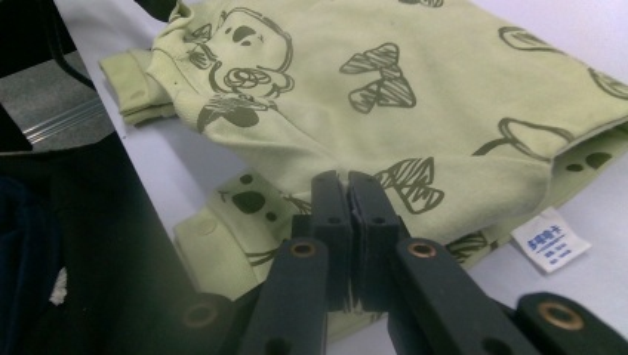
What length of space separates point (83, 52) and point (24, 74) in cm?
151.6

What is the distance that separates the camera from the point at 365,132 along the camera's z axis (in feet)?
0.444

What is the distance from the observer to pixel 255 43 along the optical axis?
0.190m

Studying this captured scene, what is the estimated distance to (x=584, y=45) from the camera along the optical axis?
0.736 feet

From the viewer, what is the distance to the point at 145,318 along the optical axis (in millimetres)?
213

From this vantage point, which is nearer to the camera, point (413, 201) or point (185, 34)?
point (413, 201)

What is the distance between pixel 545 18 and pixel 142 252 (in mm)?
357

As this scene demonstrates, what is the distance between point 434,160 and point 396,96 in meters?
0.042

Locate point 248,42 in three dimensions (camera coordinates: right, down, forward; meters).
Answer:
(-0.039, -0.080, 0.191)

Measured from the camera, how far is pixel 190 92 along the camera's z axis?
158 millimetres

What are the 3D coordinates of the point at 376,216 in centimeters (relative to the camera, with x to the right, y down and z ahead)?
(1.6, 1.0, 7.9)

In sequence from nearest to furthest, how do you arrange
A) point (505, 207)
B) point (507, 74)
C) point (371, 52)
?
point (505, 207)
point (507, 74)
point (371, 52)

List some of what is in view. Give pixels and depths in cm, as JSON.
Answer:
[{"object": "small white care label", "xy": [550, 238], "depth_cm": 14.3}]

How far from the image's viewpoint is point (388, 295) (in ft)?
0.249

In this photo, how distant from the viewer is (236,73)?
0.580 feet

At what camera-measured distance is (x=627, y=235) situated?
14.5cm

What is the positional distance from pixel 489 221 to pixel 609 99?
0.074m

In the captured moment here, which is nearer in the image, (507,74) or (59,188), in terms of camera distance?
(507,74)
